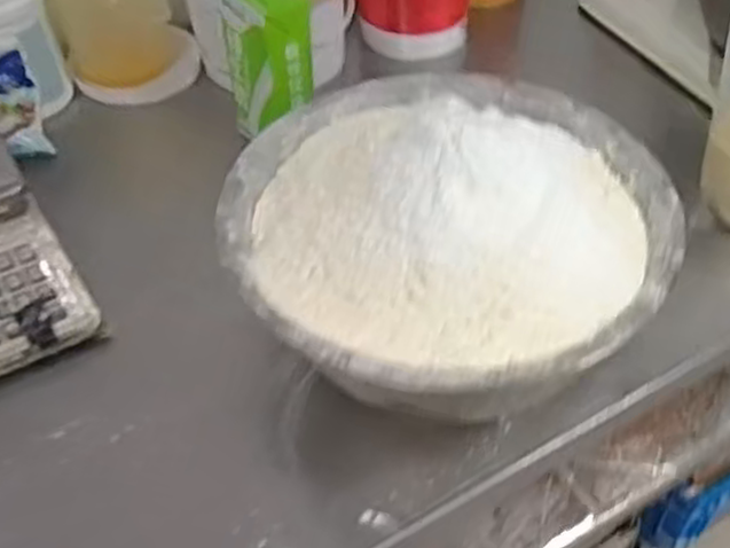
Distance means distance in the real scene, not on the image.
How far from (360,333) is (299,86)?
412 mm

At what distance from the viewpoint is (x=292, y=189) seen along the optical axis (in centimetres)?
81.2

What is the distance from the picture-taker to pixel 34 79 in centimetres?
111.0

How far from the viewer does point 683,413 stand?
3.877 ft

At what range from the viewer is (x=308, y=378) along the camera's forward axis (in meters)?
0.824

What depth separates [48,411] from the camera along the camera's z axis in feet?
2.681

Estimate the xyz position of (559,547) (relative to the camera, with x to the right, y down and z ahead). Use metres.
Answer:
(0.253, 0.355, 1.047)

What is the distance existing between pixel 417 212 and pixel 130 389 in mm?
343

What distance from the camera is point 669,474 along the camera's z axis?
1.126 m

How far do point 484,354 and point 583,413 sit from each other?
180 mm

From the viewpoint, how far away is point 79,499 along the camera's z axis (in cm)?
74.8

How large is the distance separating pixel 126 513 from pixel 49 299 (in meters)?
0.233

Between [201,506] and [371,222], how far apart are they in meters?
0.284

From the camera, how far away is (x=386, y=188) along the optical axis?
717 mm

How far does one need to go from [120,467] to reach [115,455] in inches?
0.56

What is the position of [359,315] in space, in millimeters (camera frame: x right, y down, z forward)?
(-2, 36, 695)

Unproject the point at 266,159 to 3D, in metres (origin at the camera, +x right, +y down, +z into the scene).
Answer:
(-0.089, -0.106, 0.847)

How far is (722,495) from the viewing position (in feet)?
4.171
